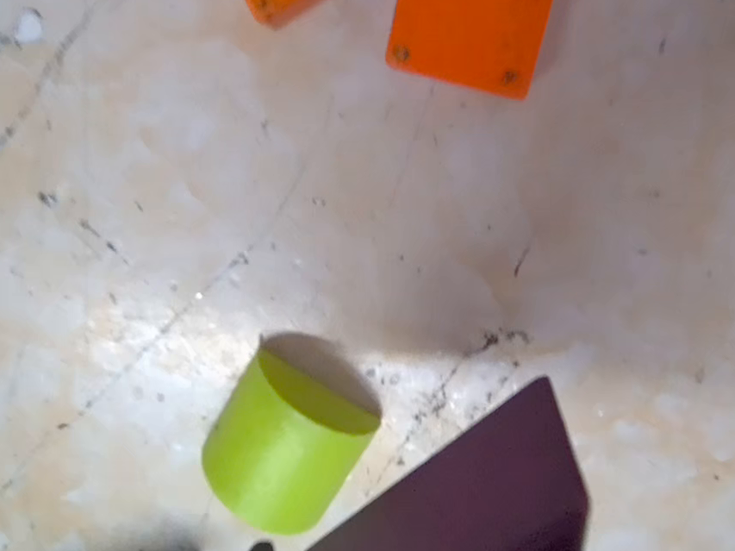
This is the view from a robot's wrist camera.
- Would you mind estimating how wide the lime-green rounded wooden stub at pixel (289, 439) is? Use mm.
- around 33 mm
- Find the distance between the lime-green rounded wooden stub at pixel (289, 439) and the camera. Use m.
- around 0.134 m
